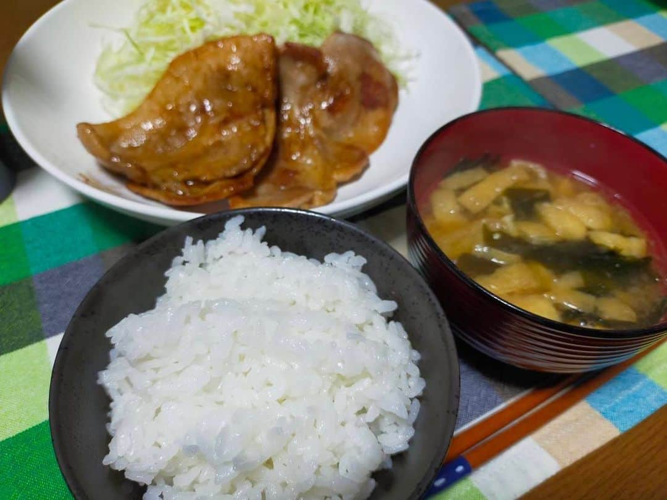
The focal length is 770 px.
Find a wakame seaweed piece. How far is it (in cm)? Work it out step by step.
Pixel: (566, 255)
Edge pixels: (527, 257), (612, 254)
Size in the image = √((612 - 527)² + (257 - 254)²) = 85 px
Actual size ≈ 2.9 cm
Depth = focal length × actual size / size in the image = 770 × 2.9 / 85 = 26.3 cm
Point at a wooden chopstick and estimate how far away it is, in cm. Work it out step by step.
Pixel: (545, 413)
Edge pixels: (468, 461), (661, 342)
Size in the image = √((661 - 468)² + (461 - 342)²) = 227 px
Actual size ≈ 7.3 cm
Depth = focal length × actual size / size in the image = 770 × 7.3 / 227 = 24.8 cm
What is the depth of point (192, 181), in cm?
29.0
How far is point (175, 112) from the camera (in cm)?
29.0
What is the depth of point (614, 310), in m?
0.247
